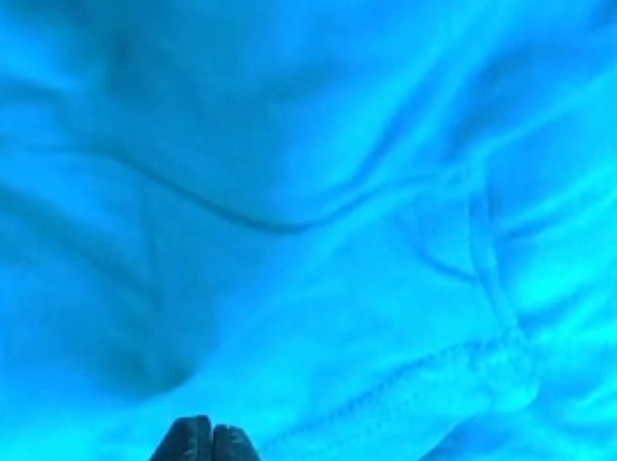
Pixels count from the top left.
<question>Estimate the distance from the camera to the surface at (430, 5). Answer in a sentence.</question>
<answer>Seen from the camera, the surface at (430, 5) lies at a depth of 130 mm.</answer>
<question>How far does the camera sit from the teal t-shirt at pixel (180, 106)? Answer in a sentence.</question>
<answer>In this image, the depth of the teal t-shirt at pixel (180, 106) is roughly 137 mm.</answer>
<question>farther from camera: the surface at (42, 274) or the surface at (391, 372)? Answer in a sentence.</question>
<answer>Given the surface at (42, 274) and the surface at (391, 372), the farther one from the lens is the surface at (391, 372).</answer>
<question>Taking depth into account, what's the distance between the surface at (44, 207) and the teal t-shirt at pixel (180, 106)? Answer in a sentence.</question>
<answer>The distance separating the surface at (44, 207) and the teal t-shirt at pixel (180, 106) is roughly 29 mm.</answer>
